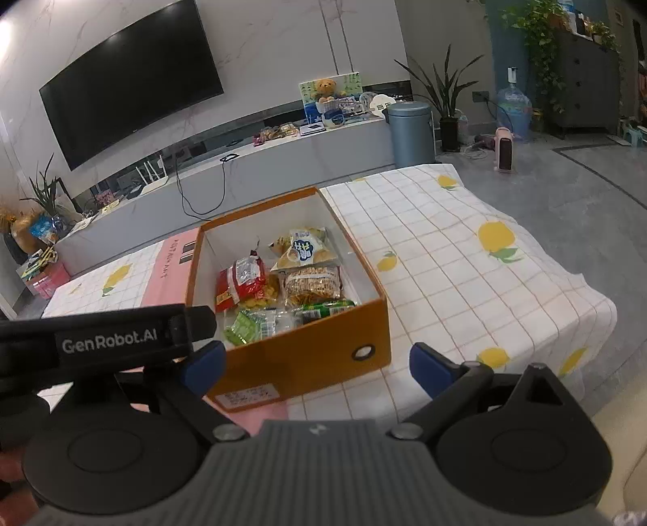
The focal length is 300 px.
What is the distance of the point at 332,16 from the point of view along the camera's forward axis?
1.318 metres

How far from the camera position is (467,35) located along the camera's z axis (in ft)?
4.664

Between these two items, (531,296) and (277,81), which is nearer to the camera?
(531,296)

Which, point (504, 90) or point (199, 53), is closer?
point (199, 53)

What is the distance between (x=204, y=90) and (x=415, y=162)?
1.252 m

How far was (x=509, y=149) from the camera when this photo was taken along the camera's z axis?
4.261 ft

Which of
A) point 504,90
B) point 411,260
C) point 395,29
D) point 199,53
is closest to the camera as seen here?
point 411,260

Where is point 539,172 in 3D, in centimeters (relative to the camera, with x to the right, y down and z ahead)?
(127.1, -57.5, 135.0)

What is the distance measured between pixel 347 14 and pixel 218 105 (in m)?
0.964

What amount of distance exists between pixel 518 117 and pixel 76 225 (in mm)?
3201

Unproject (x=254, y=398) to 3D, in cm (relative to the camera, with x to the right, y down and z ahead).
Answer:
(-7.3, 14.2, 31.7)

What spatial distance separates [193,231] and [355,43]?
5.119ft

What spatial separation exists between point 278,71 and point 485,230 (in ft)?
5.244

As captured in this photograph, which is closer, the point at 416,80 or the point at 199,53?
the point at 199,53

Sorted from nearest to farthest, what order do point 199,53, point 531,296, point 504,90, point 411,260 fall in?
point 531,296
point 411,260
point 199,53
point 504,90

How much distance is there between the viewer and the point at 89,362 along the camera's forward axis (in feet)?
0.248

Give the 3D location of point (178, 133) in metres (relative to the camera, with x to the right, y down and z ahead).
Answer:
(-0.867, -0.860, 1.598)

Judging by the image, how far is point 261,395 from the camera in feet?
1.033

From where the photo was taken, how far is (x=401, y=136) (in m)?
1.466

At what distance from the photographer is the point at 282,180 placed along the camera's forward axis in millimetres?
1668

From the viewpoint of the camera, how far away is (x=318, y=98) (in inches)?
63.44

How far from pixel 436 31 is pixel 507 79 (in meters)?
0.687

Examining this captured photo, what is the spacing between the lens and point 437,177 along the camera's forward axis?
653 millimetres
